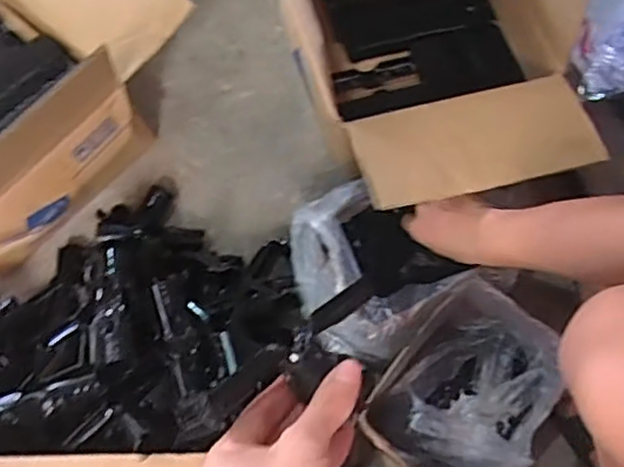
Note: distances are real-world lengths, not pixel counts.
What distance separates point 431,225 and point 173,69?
463 mm

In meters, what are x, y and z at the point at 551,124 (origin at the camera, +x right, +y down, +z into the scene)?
(0.271, -0.123, 0.748)

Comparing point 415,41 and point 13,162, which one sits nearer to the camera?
point 13,162

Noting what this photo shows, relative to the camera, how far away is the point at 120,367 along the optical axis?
69.3cm

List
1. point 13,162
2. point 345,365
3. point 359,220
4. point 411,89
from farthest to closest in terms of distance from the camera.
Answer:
point 411,89 → point 359,220 → point 13,162 → point 345,365

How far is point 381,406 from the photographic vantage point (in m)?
0.756

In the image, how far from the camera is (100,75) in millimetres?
722

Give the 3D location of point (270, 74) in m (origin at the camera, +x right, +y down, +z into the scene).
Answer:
(-0.060, -0.233, 0.984)

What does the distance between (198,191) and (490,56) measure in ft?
1.468

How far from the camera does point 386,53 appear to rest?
949 mm

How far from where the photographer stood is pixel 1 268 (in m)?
0.872

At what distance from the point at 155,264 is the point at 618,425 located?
1.821 feet

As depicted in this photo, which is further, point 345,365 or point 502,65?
point 502,65

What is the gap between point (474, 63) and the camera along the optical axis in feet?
3.068

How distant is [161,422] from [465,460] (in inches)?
11.79

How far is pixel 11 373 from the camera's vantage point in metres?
0.784

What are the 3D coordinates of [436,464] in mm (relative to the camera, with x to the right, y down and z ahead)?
(127, 231, 699)

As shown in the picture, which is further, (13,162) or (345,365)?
(13,162)

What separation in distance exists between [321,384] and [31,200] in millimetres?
556

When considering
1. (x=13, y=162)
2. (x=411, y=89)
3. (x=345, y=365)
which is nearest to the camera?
(x=345, y=365)

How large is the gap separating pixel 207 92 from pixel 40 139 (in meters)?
0.303

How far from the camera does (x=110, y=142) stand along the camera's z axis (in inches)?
33.33

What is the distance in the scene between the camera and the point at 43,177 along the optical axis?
0.812 m
